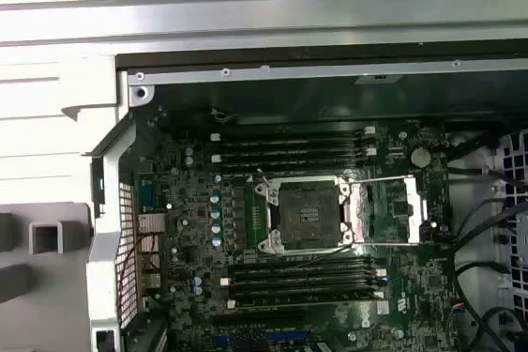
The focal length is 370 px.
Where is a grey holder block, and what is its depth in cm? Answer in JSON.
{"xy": [60, 237], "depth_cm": 33.5}
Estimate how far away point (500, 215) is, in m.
0.308
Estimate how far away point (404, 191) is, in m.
0.368
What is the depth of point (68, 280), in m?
0.372
